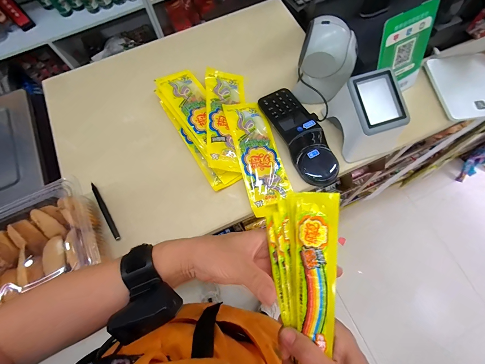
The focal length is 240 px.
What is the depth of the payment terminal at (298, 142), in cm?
48.5
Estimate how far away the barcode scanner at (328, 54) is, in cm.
46.3
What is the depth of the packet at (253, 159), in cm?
47.5
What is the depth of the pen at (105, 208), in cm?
45.9
